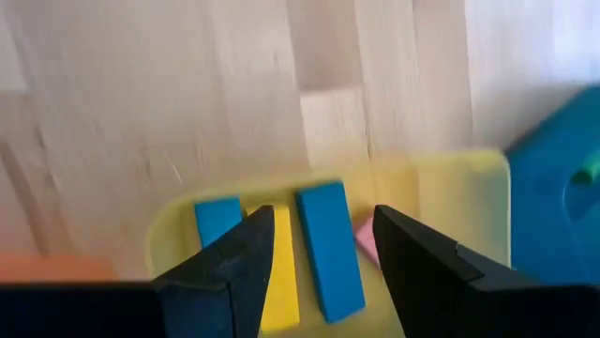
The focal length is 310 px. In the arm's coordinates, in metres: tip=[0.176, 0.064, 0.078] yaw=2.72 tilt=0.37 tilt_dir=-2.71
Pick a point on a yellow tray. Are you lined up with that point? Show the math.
Yellow tray: at (441, 178)
Where the gripper would land: (279, 186)
Offset right in the image ≈ 0.129 m
Offset up in the image ≈ 0.002 m
Image right, in the arm's axes = (cos(yaw), sin(yaw)) = (cos(2.72), sin(2.72)) = (-0.912, 0.409)
Image up, in the arm's axes = (-sin(yaw), cos(yaw)) = (-0.409, -0.912)
Move = offset right × image right + offset up × image up = 0.129 × (-0.912, 0.409) + 0.002 × (-0.409, -0.912) = (-0.118, 0.051) m
Target = tip + move = (0.176, 0.064) + (-0.118, 0.051) = (0.058, 0.115) m
Length of the move = √((-0.118)² + 0.051²) = 0.129 m
Lined up (within 0.02 m)? 0.129 ≥ 0.02, so no
